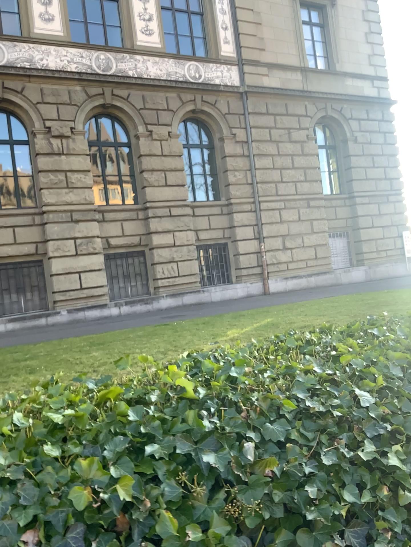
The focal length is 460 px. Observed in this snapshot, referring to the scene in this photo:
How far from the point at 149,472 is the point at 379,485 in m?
0.53

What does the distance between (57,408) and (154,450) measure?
325 mm

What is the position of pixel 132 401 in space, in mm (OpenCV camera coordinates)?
(-212, 397, 1355)

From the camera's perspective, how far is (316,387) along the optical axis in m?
1.30

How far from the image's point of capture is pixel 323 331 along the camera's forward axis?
77.5 inches

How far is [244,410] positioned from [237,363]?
34 cm

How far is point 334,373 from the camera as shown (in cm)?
141

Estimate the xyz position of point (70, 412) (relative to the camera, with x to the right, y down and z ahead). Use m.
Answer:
(-0.35, 0.38, 1.21)

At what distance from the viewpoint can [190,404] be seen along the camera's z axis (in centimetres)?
125

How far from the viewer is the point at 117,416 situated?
1.22m

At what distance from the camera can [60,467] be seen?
1.02 meters

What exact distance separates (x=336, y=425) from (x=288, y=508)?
268 millimetres

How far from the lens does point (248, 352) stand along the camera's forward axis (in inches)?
66.4

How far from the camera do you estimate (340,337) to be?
1.80m

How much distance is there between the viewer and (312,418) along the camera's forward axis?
3.97 feet

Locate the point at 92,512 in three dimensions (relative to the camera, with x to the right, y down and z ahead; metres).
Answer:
(-0.23, 0.50, 0.94)
